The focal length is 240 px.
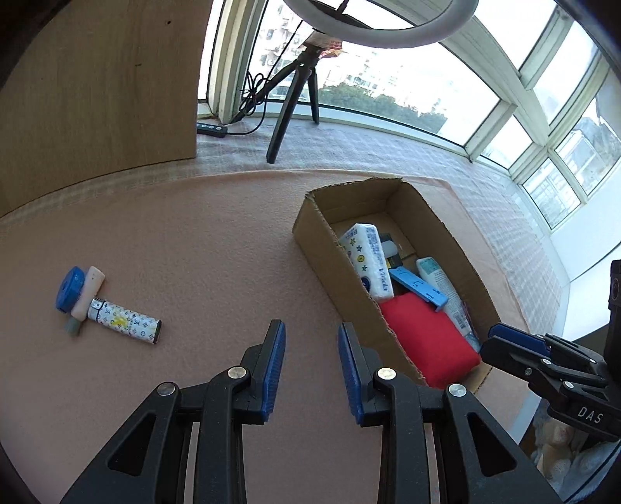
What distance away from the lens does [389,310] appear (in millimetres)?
216

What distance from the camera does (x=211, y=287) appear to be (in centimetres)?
21.5

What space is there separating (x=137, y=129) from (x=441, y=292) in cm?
43.7

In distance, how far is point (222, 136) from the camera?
33.1 cm

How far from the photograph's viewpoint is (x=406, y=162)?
484mm

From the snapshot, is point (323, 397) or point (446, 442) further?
point (323, 397)

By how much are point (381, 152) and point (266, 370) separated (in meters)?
0.502

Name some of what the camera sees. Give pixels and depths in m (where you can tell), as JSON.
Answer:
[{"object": "tissue pack", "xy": [367, 259], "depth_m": 0.206}, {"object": "open cardboard box", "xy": [310, 236], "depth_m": 0.218}, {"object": "patterned lighter", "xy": [124, 320], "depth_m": 0.164}, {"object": "black tripod", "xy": [291, 101], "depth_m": 0.282}, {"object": "blue cap", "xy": [70, 289]}, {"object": "pink stick", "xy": [89, 292]}]

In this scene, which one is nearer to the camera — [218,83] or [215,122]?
[218,83]

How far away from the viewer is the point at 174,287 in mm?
202

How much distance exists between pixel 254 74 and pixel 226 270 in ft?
1.084

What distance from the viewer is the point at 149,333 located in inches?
6.52

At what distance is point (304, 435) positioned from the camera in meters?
0.171

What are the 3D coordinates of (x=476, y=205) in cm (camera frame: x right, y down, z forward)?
(44.7, -16.1, 52.3)

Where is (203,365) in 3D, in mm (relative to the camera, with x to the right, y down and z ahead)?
(-94, 87, 178)

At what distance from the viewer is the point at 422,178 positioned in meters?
0.461

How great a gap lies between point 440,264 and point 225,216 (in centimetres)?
27.6

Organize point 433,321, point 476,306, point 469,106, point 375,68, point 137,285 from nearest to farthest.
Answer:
1. point 137,285
2. point 433,321
3. point 476,306
4. point 375,68
5. point 469,106
